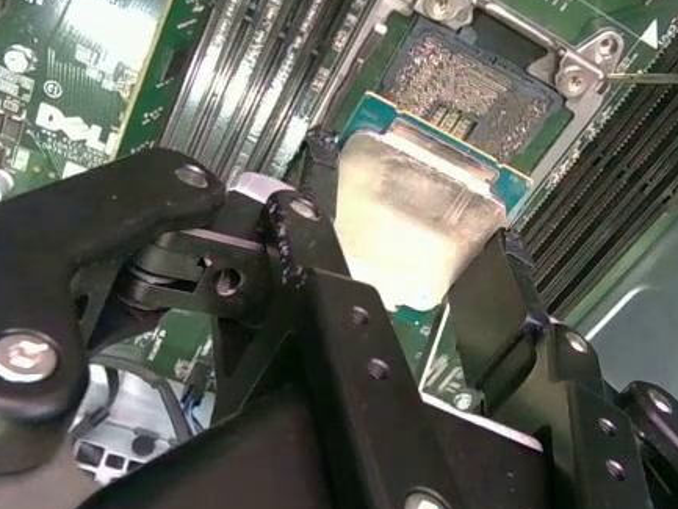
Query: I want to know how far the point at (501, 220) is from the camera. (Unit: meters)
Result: approx. 0.147 m
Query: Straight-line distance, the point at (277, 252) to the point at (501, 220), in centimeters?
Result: approx. 6.6 cm
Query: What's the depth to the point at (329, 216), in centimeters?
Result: approx. 12.2 cm
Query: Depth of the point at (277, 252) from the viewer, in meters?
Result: approx. 0.103 m
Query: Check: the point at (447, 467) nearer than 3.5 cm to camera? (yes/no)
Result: no
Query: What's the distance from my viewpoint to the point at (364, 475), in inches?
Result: approx. 2.5 in
